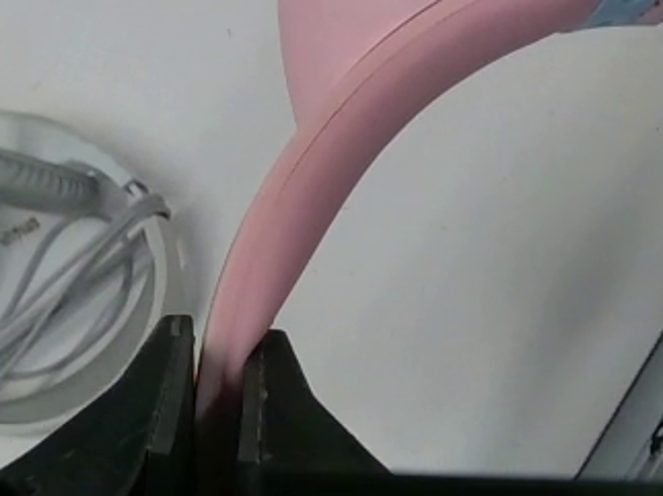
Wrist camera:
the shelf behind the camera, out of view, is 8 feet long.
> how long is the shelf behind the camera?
8 feet
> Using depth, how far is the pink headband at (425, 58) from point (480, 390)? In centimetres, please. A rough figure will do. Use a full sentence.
From the pink headband at (425, 58) to point (480, 390) it is 37 cm.
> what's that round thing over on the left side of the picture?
it's a white round container with grey cords in it.
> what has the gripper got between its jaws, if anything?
a pink curved band
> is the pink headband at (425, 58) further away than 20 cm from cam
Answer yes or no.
no
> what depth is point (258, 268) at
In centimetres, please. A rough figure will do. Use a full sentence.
The photo places point (258, 268) at a depth of 13 cm.
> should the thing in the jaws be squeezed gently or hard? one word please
gently
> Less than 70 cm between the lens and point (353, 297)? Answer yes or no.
yes
